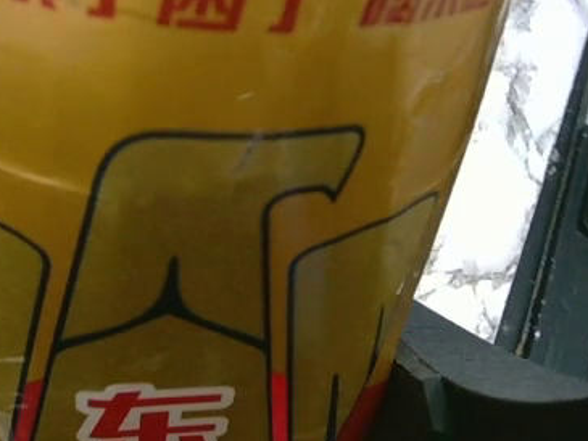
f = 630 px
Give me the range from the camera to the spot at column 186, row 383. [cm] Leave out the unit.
7.1
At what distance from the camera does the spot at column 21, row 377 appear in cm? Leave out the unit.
7.0
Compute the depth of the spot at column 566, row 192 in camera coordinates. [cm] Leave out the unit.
52.7
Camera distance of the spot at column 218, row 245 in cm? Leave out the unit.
6.2
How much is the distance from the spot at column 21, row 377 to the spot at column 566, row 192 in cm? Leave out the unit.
52.0
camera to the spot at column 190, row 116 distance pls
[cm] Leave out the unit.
5.4
